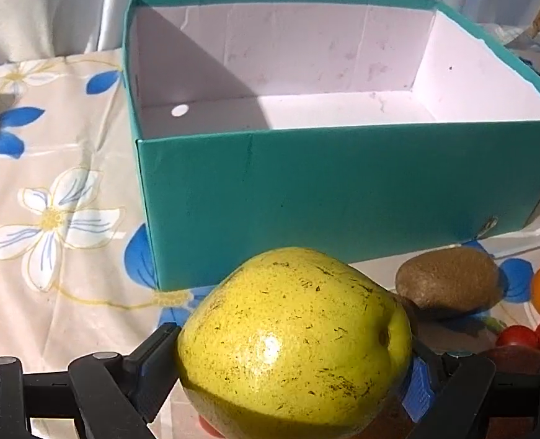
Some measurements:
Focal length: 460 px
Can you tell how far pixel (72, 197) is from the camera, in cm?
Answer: 30.7 cm.
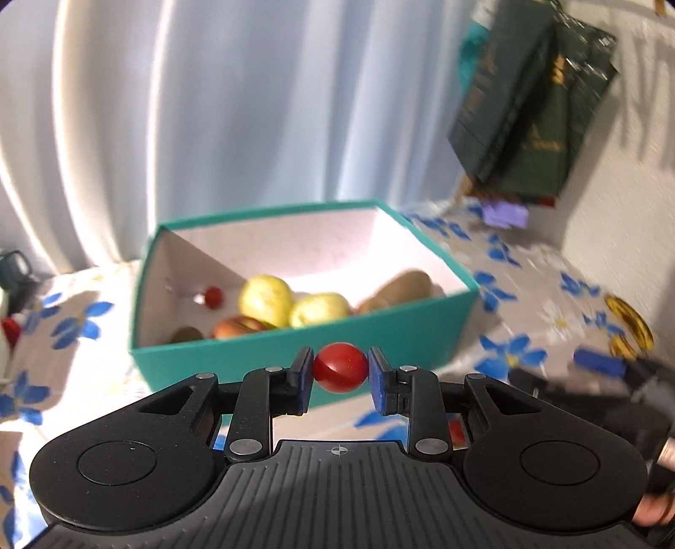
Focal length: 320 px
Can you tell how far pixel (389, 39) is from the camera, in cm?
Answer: 42.2 cm.
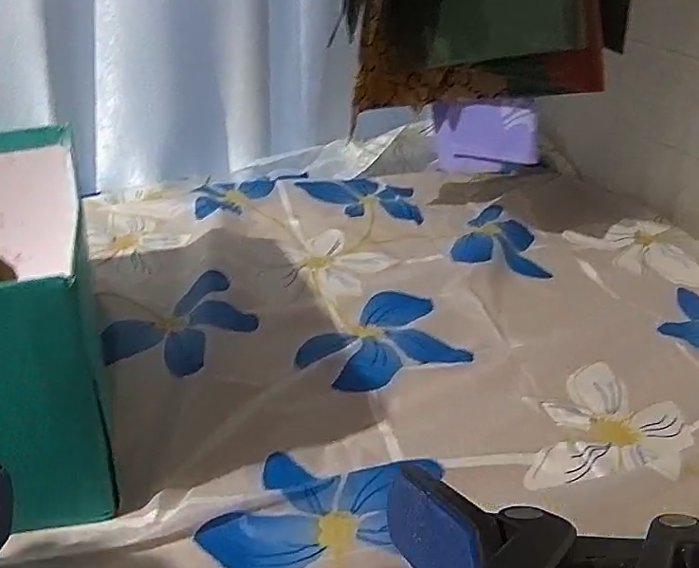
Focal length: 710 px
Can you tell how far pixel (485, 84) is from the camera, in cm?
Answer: 43.0 cm.
